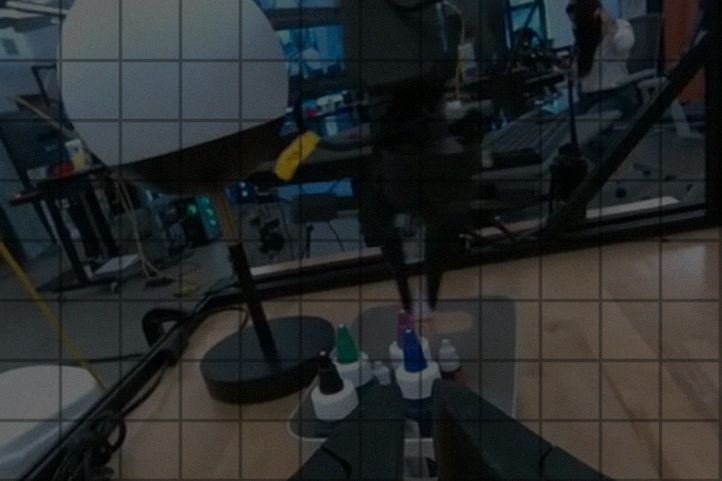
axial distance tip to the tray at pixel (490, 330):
33.6cm
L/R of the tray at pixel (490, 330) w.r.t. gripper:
Right
